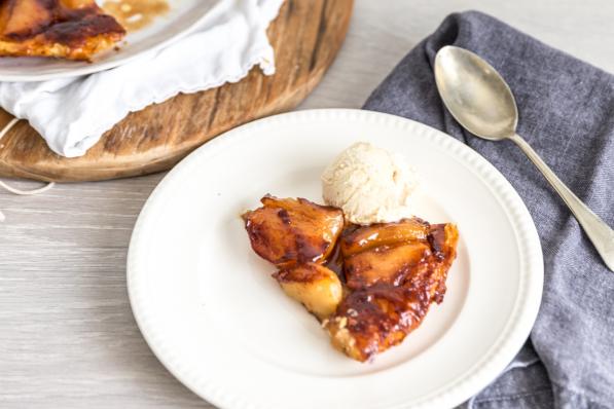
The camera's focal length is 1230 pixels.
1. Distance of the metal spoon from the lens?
72.1 cm
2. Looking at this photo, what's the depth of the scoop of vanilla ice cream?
64.4 cm
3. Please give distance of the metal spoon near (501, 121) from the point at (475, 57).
4.9 cm
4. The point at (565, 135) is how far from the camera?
71.3 cm
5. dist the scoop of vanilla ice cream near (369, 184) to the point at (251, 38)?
16.8 cm
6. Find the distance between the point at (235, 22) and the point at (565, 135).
21.5 cm
